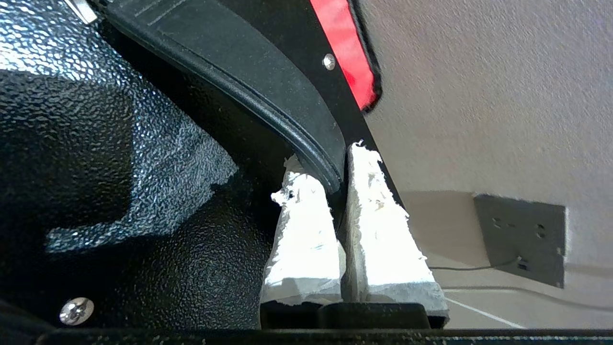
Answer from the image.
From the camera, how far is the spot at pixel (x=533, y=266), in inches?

16.5

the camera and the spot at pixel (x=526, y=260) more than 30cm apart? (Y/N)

Y

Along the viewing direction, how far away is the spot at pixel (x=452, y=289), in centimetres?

59.5

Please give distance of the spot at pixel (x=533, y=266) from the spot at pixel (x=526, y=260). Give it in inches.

0.5

